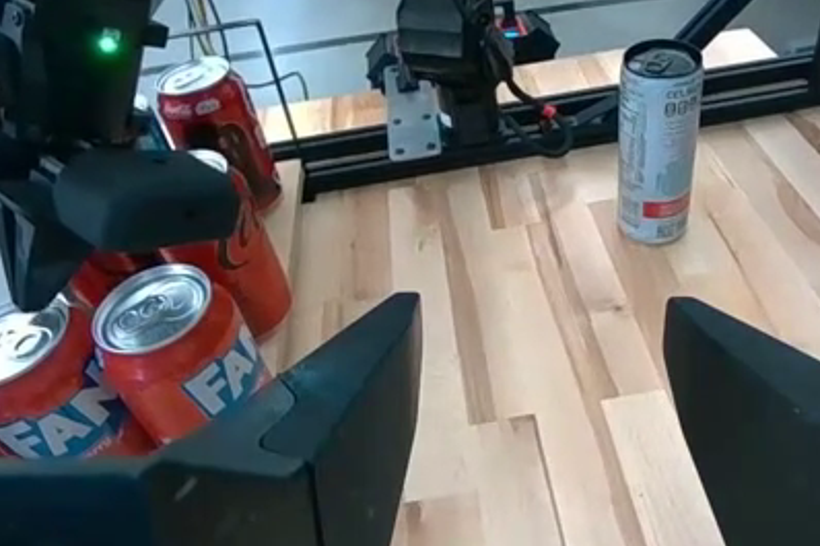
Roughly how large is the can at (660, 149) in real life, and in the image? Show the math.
True span ≈ 15.7 cm
Edge pixels: (660, 40), (660, 242)
Span in pixels = 242 − 40 = 202 px
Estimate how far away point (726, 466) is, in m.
0.084
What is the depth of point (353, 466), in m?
0.068
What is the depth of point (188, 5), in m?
1.044
